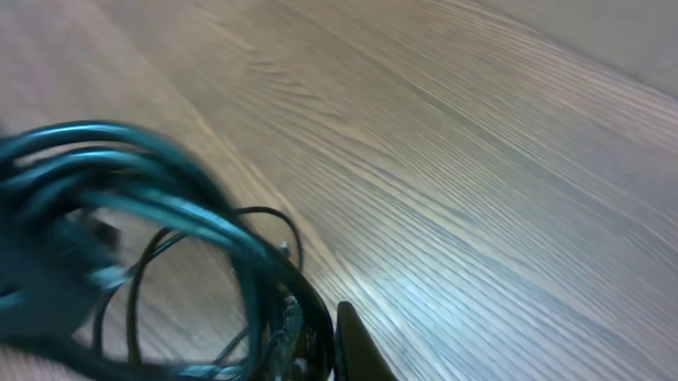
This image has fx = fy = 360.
Of the spot at <241, 176> and the spot at <382, 284>, the one sitting further away is the spot at <241, 176>.
Of the spot at <429, 42> and the spot at <457, 235>, the one sitting further away is the spot at <429, 42>.
Of the spot at <312, 178> and the spot at <63, 297>, the one sitting further away is the spot at <312, 178>.
The depth at the spot at <347, 275> is 0.358 m.
Straight-line distance, the spot at <429, 42> to the spot at <241, 176>: 0.298 m.
From the spot at <63, 297> to the spot at <347, 275> it is 0.292 m.
